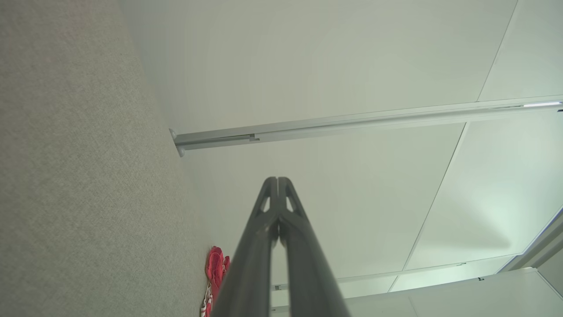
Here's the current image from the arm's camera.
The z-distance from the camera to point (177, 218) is 343 millimeters.
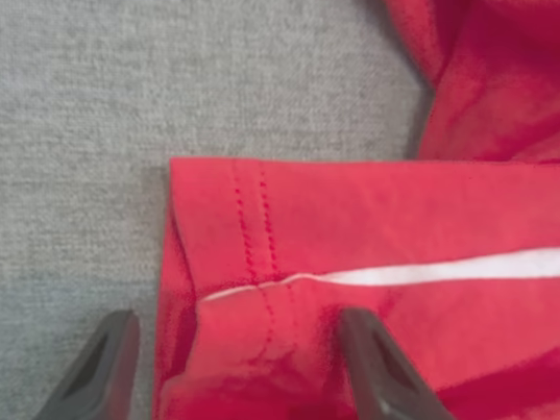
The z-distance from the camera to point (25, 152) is 97 millimeters.
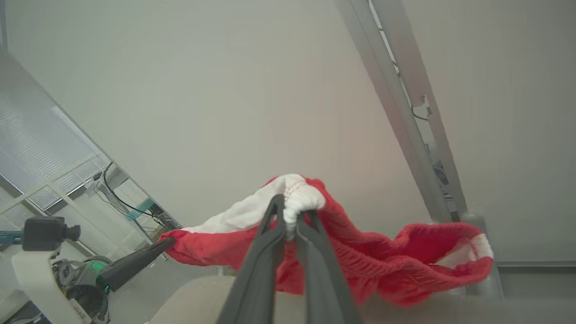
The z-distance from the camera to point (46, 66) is 636 millimeters.
